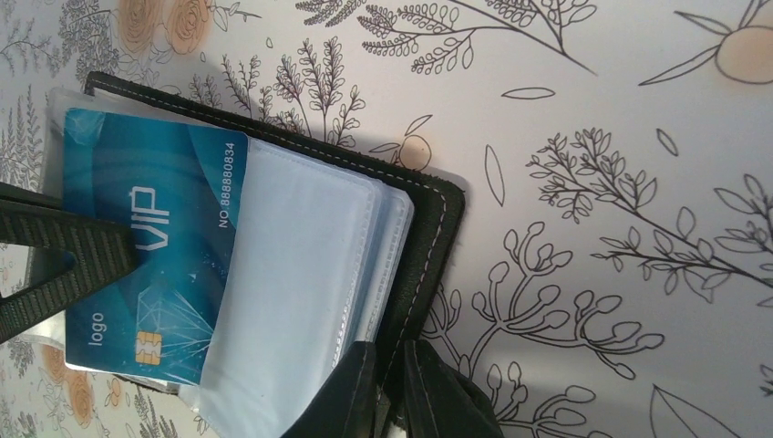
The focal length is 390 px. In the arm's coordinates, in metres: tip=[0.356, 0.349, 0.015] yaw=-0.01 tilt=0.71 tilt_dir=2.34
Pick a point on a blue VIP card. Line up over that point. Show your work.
Blue VIP card: pixel (154, 171)
Spot straight below the gripper: (396, 361)
Offset right in the picture ≈ -0.074 m
Offset up in the picture ≈ 0.051 m
Picture right, in the arm's axes = (cos(yaw), sin(yaw)) = (cos(-0.01), sin(-0.01)) = (1.000, -0.010)
Picture up, in the arm's axes = (-sin(yaw), cos(yaw)) = (0.010, 1.000)
Move = offset right · picture right + offset up · picture up = -0.074 · (1.000, -0.010) + 0.051 · (0.010, 1.000) = (-0.073, 0.052) m
Target = tip + move = (0.356, 0.349) + (-0.073, 0.052) = (0.283, 0.401) m
Distance to move = √((-0.073)² + 0.052²) = 0.090 m
Lined up to begin with (within 0.02 m)? 0.090 ≥ 0.02, so no
